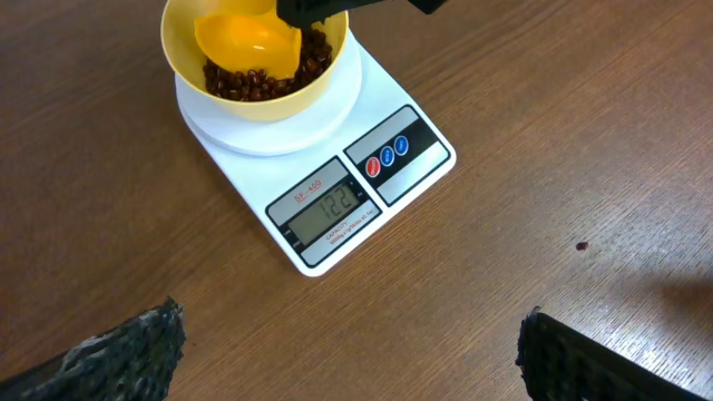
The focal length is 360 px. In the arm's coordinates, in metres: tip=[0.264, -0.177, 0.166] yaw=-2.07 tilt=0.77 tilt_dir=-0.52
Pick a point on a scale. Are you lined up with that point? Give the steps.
Scale: pixel (335, 212)
Where the gripper would land, going straight down: (349, 322)
Offset right in the picture ≈ -0.011 m
Offset up in the picture ≈ 0.077 m
Picture right, in the arm's axes = (cos(yaw), sin(yaw)) = (cos(-2.07), sin(-2.07)) = (-0.479, -0.878)
Picture up, in the arm's axes = (-sin(yaw), cos(yaw)) = (0.878, -0.479)
Move = offset right × picture right + offset up × picture up = -0.011 × (-0.479, -0.878) + 0.077 × (0.878, -0.479) = (0.073, -0.027) m
Target = tip + move = (0.264, -0.177) + (0.073, -0.027) = (0.337, -0.204) m
Length of the move = √(0.073² + (-0.027)²) = 0.078 m
Lined up (within 0.02 m)? 0.078 ≥ 0.02, so no
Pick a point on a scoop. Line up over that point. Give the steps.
Scoop: pixel (247, 39)
Where the gripper would land, going straight down: (349, 322)
Offset right in the picture ≈ -0.070 m
Offset up in the picture ≈ 0.172 m
Picture right, in the arm's axes = (cos(yaw), sin(yaw)) = (cos(-2.07), sin(-2.07)) = (-0.479, -0.878)
Picture up, in the arm's axes = (-sin(yaw), cos(yaw)) = (0.878, -0.479)
Move = offset right × picture right + offset up × picture up = -0.070 × (-0.479, -0.878) + 0.172 × (0.878, -0.479) = (0.185, -0.021) m
Target = tip + move = (0.264, -0.177) + (0.185, -0.021) = (0.449, -0.198) m
Length of the move = √(0.185² + (-0.021)²) = 0.186 m
Lined up before moving (within 0.02 m)? 0.186 ≥ 0.02, so no
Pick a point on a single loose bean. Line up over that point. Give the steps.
Single loose bean: pixel (579, 245)
Where the gripper would land, going straight down: (349, 322)
Offset right in the picture ≈ 0.184 m
Offset up in the picture ≈ 0.059 m
Picture right, in the arm's axes = (cos(yaw), sin(yaw)) = (cos(-2.07), sin(-2.07)) = (-0.479, -0.878)
Picture up, in the arm's axes = (-sin(yaw), cos(yaw)) = (0.878, -0.479)
Move = offset right × picture right + offset up × picture up = 0.184 × (-0.479, -0.878) + 0.059 × (0.878, -0.479) = (-0.036, -0.190) m
Target = tip + move = (0.264, -0.177) + (-0.036, -0.190) = (0.228, -0.367) m
Length of the move = √((-0.036)² + (-0.190)²) = 0.193 m
Lined up before moving (within 0.02 m)? 0.193 ≥ 0.02, so no
